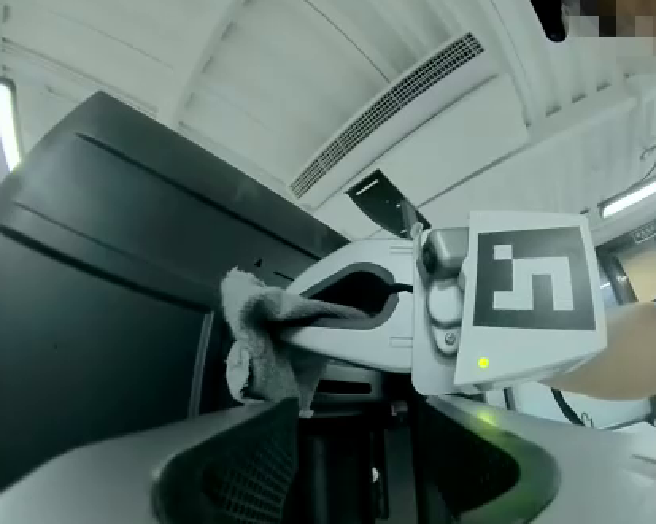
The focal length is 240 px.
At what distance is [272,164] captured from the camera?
5.706ft

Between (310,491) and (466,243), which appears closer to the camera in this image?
(466,243)

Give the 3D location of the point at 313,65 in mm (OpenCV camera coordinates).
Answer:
(-108, -1103, 1173)

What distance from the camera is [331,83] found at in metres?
1.248

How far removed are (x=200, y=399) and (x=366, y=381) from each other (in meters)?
0.167

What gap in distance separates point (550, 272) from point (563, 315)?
20mm

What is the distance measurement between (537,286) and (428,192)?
1.659m

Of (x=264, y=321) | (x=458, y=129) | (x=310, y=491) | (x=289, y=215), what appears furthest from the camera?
(x=458, y=129)

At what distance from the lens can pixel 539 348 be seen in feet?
0.227

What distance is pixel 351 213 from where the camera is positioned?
1.765 m

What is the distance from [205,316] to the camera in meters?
0.234

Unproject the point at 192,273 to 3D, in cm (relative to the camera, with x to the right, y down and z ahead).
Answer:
(-14.7, 1.1, 24.8)

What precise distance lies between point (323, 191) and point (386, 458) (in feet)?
5.069

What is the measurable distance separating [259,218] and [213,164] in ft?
0.382

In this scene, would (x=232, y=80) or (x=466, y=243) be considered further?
(x=232, y=80)

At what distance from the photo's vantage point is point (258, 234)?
13.46 inches

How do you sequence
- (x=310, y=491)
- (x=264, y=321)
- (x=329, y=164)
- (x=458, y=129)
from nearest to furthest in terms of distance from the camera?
(x=264, y=321)
(x=310, y=491)
(x=458, y=129)
(x=329, y=164)

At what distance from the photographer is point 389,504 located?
220 mm

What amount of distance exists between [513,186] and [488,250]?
95.00 inches

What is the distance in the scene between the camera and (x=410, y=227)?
0.509m

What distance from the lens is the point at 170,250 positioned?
0.243 m

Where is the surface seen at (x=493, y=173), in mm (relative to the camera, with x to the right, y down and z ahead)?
(1182, -677, 1474)

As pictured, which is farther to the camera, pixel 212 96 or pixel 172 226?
pixel 212 96
